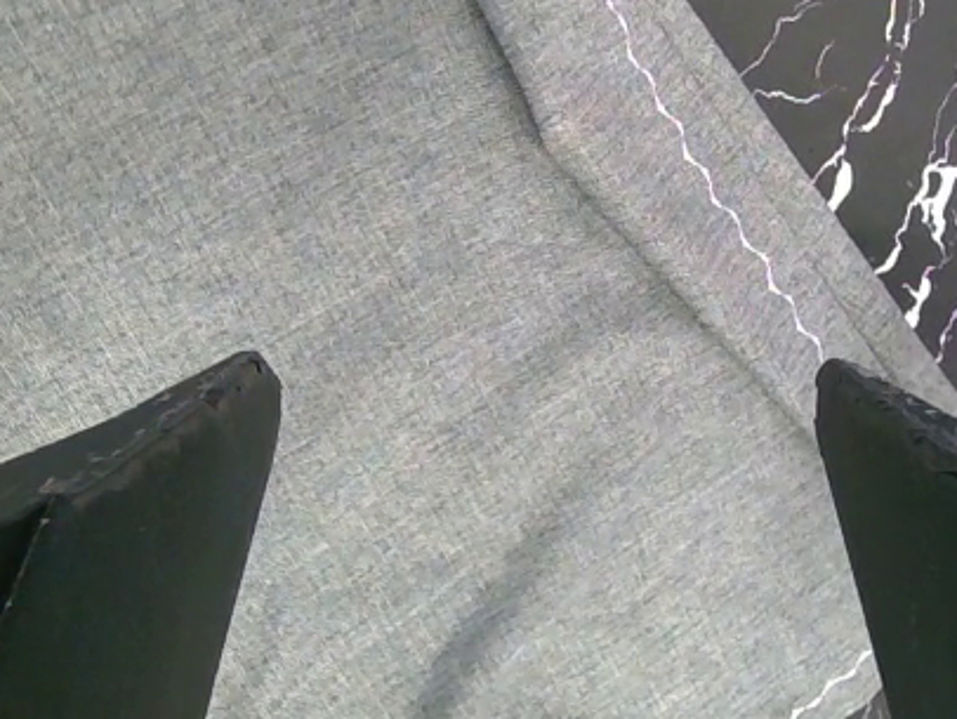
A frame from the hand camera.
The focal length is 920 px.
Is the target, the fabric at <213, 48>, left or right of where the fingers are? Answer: That's left.
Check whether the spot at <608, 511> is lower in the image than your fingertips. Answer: Yes.
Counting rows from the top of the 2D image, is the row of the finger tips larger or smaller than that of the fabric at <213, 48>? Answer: The row number is larger for the finger tips.
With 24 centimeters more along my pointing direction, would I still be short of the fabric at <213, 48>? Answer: no
